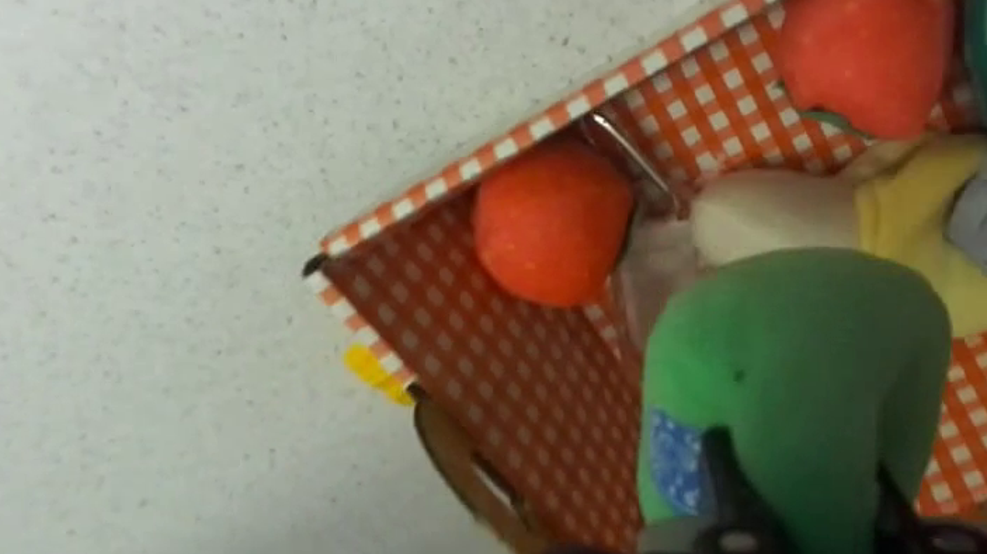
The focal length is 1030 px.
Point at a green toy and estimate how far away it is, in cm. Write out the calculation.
Position in the image: (798, 351)
Edge pixels: (649, 341), (924, 470)
Size in pixels = √((924 - 649)² + (470 - 341)²) = 304 px
True size ≈ 5.0 cm
Distance from the camera = focal length · true size / size in pixels = 1030 · 5.0 / 304 = 16.9 cm
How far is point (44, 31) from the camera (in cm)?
33.5
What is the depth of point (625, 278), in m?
0.37
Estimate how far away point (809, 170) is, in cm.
35.7
